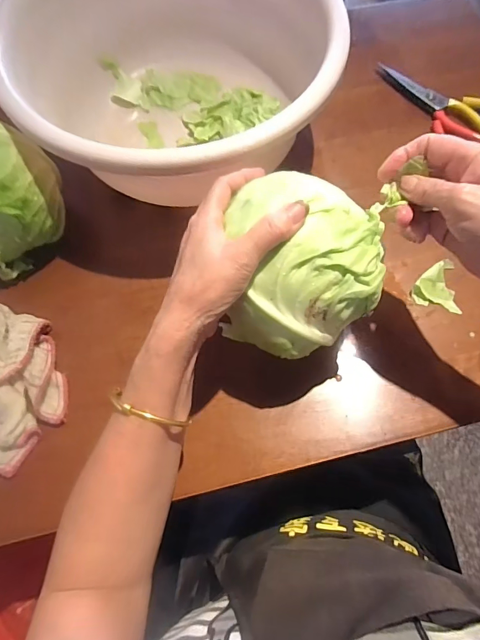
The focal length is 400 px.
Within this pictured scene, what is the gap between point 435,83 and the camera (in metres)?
0.597

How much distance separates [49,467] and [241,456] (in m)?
0.179

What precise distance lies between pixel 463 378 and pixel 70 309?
1.337ft

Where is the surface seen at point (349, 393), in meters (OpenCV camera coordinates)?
(0.108, 0.074, 0.384)

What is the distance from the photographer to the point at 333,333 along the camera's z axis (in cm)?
31.8

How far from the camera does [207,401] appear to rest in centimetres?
38.6

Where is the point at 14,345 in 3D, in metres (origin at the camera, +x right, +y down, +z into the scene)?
(-0.210, 0.027, 0.397)

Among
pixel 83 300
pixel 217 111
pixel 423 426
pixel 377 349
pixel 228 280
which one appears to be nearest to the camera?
pixel 228 280

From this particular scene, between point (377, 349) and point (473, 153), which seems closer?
point (473, 153)

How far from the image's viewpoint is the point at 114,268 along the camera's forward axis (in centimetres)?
55.5

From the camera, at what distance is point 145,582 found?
303mm

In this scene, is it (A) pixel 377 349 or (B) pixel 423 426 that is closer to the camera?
(B) pixel 423 426

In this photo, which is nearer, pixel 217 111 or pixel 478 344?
pixel 478 344

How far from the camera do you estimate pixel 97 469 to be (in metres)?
0.289

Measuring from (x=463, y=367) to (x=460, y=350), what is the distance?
0.70 inches

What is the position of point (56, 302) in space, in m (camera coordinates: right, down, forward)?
(-0.191, -0.015, 0.446)

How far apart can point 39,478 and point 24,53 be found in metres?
0.410

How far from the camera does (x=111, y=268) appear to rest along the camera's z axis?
0.553 m

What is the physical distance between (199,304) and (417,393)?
9.54 inches

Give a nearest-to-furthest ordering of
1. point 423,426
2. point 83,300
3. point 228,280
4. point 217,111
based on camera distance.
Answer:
point 228,280 < point 423,426 < point 83,300 < point 217,111

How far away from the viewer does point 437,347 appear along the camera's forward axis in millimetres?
395

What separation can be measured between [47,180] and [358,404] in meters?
0.376

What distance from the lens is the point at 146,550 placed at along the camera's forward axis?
0.981 feet
